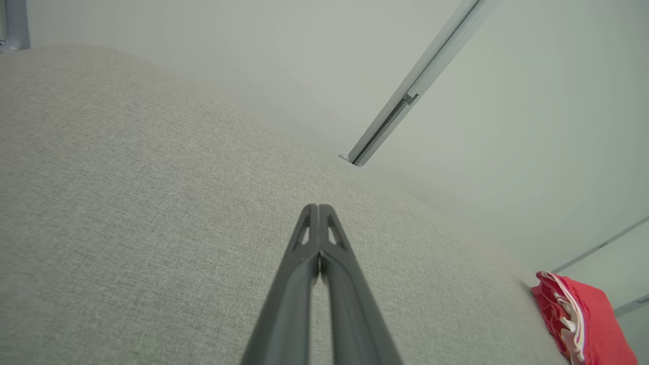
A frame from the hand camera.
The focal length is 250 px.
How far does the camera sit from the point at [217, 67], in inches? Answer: Somewhere near 25.8 in.
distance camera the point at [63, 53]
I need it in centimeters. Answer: It's about 28.2 cm away.
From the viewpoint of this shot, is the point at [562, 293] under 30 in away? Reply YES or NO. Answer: YES.
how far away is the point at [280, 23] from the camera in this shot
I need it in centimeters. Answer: It's about 59.5 cm away.
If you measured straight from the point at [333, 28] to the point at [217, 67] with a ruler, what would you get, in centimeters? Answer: It comes to 32.3 cm.
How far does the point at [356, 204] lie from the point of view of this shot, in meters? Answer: That's 0.359 m.
